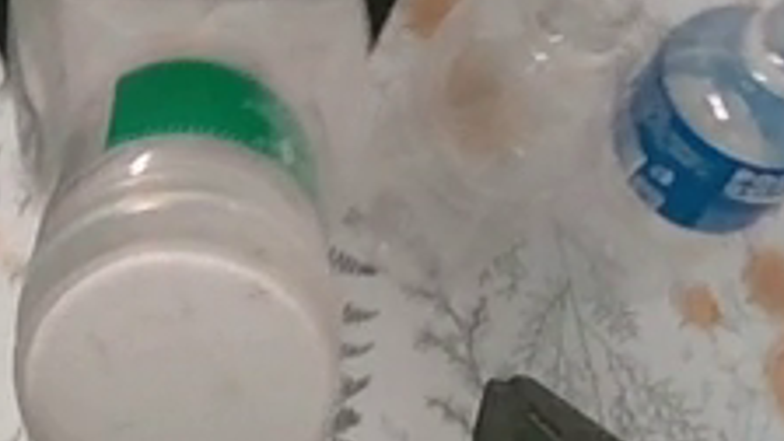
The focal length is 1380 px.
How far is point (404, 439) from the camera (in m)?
0.492
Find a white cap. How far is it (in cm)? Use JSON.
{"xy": [180, 309], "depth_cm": 16.0}
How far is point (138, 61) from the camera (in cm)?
20.9
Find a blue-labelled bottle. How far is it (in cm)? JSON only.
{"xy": [729, 117], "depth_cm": 42.7}
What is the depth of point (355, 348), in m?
0.503
